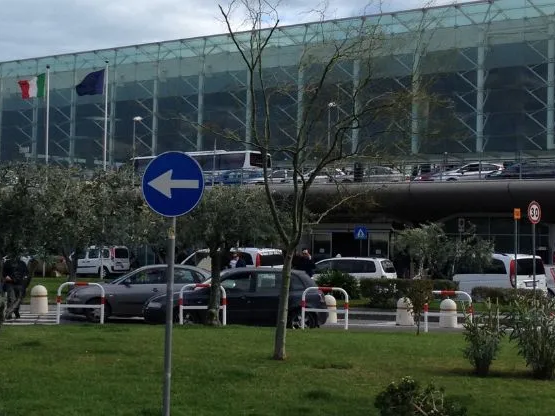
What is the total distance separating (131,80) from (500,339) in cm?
4497

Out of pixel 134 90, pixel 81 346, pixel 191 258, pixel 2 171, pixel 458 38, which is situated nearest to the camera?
pixel 2 171

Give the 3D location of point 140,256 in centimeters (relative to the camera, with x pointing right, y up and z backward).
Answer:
(-693, -245, -5187)

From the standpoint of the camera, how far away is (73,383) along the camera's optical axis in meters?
10.9

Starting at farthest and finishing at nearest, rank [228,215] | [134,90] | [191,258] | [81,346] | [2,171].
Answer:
[134,90]
[191,258]
[228,215]
[81,346]
[2,171]

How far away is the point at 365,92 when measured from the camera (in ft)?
54.1

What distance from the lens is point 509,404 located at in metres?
10.2

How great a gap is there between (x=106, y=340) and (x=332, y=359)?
382cm

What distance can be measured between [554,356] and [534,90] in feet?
115

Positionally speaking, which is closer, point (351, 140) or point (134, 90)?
point (351, 140)

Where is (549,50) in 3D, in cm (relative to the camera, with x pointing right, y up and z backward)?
(1158, 672, -4474)

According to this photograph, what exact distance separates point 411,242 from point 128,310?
16984 mm

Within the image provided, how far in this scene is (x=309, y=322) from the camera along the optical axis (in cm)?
2096

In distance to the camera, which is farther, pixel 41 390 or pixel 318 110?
pixel 318 110

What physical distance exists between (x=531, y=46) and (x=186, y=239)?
29.0 meters

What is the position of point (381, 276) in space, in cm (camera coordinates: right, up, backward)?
(341, -225, -3419)

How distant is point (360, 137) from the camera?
17.2 metres

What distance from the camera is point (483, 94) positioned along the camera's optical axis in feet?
152

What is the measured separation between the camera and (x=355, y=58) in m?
14.5

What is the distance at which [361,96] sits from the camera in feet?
51.9

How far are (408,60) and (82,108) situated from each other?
2504 centimetres

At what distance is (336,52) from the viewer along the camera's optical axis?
45.1 feet

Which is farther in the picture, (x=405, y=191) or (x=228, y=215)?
(x=405, y=191)
